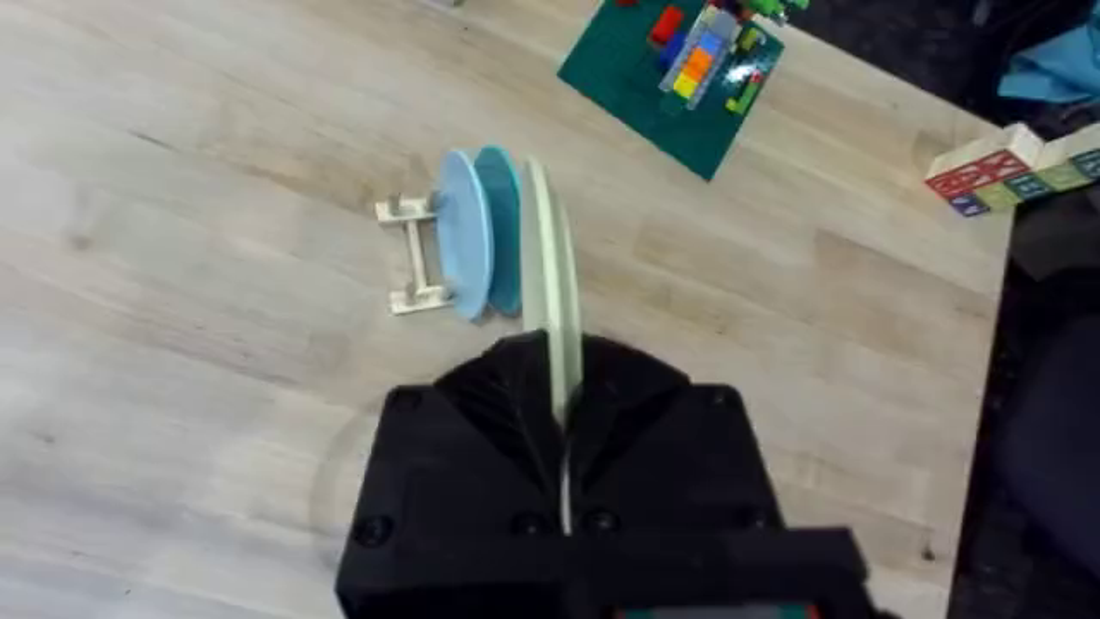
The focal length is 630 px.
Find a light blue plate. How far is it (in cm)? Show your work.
Pixel: (464, 229)
Edge pixels: (454, 151), (475, 316)
Size in pixels = sqrt((475 - 454)^2 + (316 - 151)^2) = 166 px
Physical size: about 10.9 cm
Distance = focal length * physical size / size in pixels = 630 * 10.9 / 166 = 41.4 cm
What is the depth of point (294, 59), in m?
0.47
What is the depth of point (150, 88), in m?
0.44
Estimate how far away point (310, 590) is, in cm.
43.3
